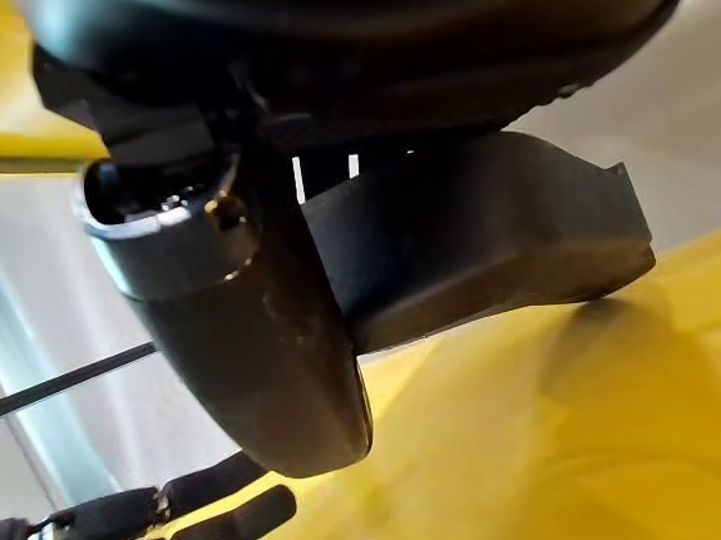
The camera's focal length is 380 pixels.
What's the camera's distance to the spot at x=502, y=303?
approximately 10.2 cm

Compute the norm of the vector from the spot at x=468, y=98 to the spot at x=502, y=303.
approximately 5.7 cm

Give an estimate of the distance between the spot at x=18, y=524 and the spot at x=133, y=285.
approximately 17.7 cm

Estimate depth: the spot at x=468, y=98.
approximately 6.3 cm

